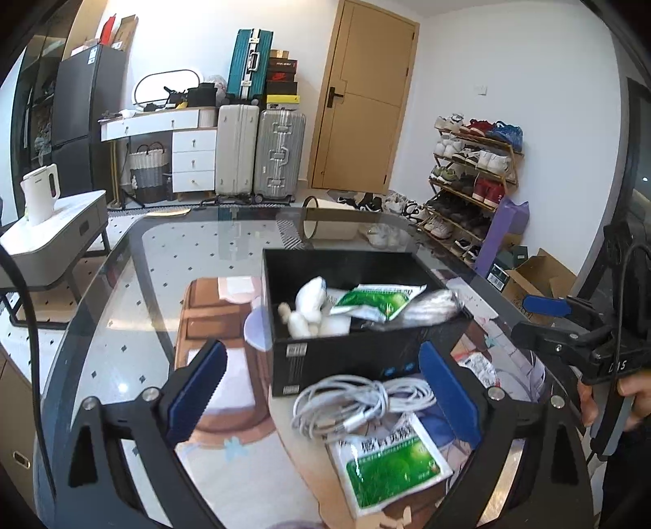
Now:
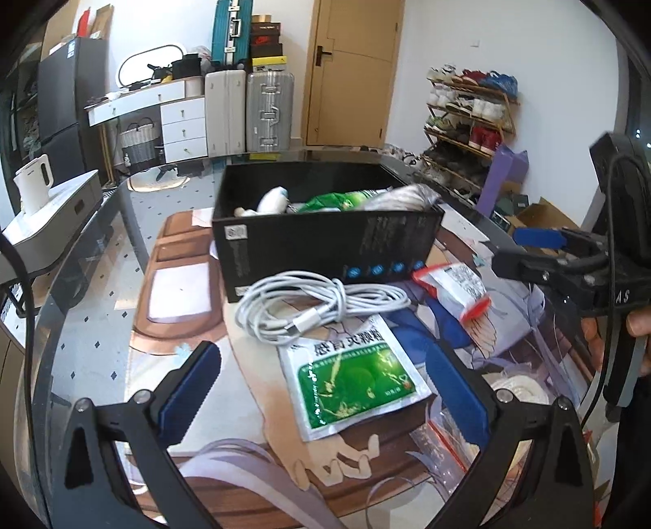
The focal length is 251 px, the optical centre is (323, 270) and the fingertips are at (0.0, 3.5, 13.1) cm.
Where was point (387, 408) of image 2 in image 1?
[419, 488]
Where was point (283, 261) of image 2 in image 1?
[333, 368]
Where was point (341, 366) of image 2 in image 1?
[384, 459]
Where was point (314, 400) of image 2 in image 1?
[361, 487]
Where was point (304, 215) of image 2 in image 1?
[355, 333]
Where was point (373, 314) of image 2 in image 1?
[408, 411]
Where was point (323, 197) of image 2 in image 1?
[362, 294]
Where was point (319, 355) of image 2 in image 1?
[366, 451]
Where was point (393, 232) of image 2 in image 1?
[429, 339]
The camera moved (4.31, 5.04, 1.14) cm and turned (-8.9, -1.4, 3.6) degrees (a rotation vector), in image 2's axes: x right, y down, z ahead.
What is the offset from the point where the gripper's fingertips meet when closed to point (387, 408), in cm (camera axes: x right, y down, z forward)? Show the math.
Same point in image 1: (419, 488)
Lens distortion: too large to triangulate
Depth by eye ~ 12.8 cm
Right of the camera ~ 3.8 cm
Down from the camera ~ 8.2 cm
From the fingertips = (right, down, depth) - fingertips = (3.8, 8.2, 12.8) - (0.0, 3.5, 13.1) = (3.8, 4.7, -0.3) cm
Would closing now pinch that exact spot? no
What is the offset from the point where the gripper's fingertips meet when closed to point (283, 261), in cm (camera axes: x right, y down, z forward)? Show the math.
Same point in image 1: (333, 368)
Lens distortion: too large to triangulate
Depth by eye ~ 17.2 cm
Right of the camera = (x - centre x) * depth / focal length = (283 - 323) * 17.2 / 251 = -2.7 cm
Down from the camera = (y - centre y) * depth / focal length = (261 - 270) * 17.2 / 251 = -0.6 cm
From the fingertips = (right, down, depth) - fingertips = (-2.7, -0.6, 17.2) - (0.0, 3.5, 13.1) = (-2.7, -4.1, 4.1) cm
Would closing now pinch that exact spot? no
